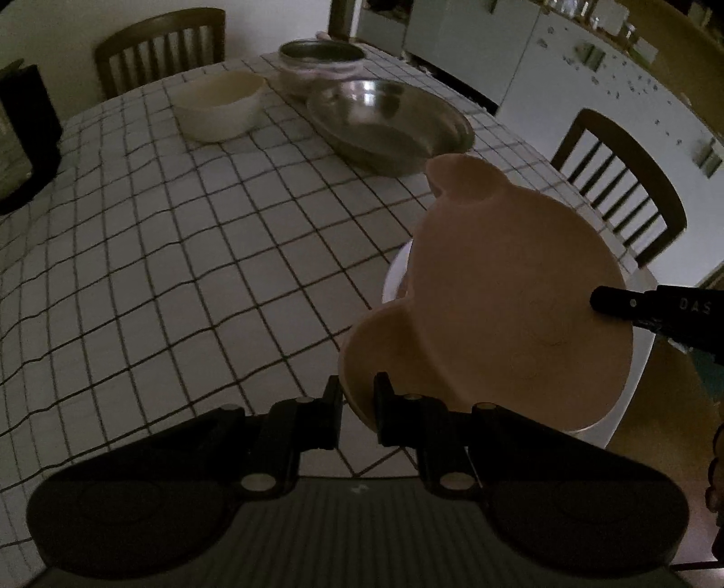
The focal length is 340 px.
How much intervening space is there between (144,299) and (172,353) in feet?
0.19

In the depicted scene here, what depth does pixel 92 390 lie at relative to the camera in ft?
0.62

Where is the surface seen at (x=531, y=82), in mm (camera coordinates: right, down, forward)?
(1028, -1300, 1508)

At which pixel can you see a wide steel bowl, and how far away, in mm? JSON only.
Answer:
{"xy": [389, 122], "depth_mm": 391}

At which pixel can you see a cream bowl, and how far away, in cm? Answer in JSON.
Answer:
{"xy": [220, 106], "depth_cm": 29.1}

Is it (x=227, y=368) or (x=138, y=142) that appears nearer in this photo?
(x=227, y=368)

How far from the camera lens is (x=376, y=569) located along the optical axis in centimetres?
3.8

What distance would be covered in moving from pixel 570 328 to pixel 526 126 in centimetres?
210.1

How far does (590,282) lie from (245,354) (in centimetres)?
24.8

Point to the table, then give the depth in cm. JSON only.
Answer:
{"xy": [151, 162], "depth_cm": 31.3}

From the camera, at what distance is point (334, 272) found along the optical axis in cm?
27.5

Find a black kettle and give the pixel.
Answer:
(23,136)

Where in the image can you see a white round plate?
(394, 276)

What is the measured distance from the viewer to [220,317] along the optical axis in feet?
0.79

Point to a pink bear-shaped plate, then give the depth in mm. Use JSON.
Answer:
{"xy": [512, 308], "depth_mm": 199}

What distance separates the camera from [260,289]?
25.6cm

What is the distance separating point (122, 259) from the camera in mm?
248

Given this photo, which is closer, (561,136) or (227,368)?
(227,368)

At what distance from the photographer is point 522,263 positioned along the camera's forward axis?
0.696ft

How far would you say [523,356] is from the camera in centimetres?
18.4

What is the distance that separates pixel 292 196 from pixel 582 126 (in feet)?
2.92

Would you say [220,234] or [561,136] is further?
[561,136]

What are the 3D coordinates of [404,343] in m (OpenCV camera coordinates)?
(0.022, 0.020, 0.164)
